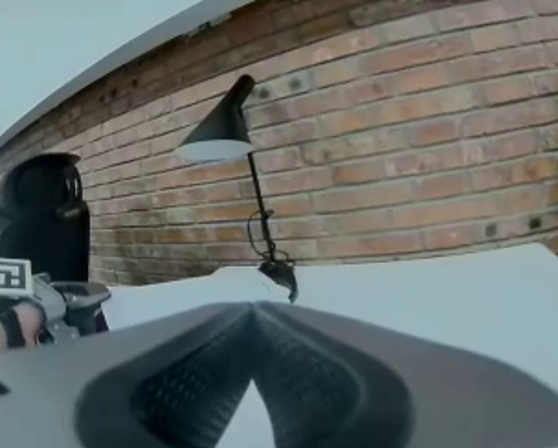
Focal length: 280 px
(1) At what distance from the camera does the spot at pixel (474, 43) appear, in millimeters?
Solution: Looking through the camera, the spot at pixel (474, 43) is about 466 mm away.
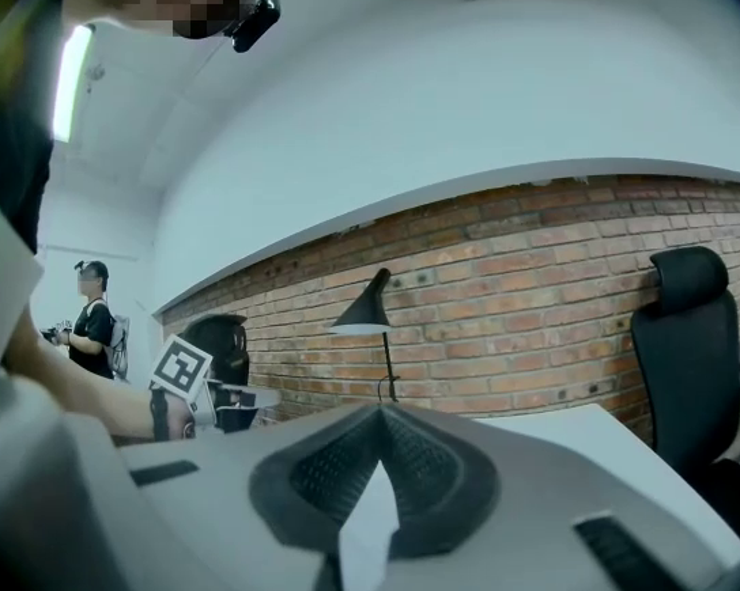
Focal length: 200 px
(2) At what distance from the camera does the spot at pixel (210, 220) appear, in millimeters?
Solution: Looking through the camera, the spot at pixel (210, 220) is about 1062 mm away.
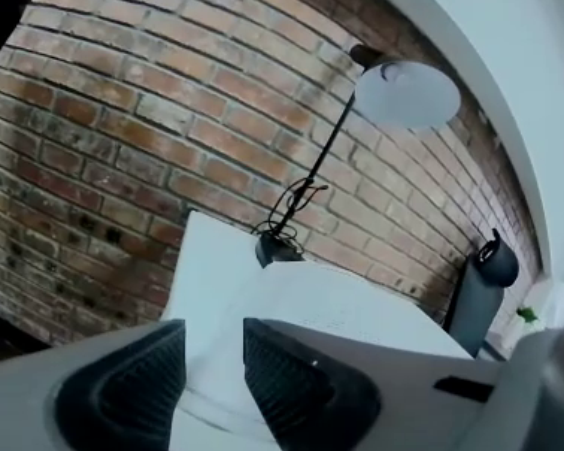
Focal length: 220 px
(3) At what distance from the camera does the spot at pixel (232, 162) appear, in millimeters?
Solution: Looking through the camera, the spot at pixel (232, 162) is about 470 mm away.
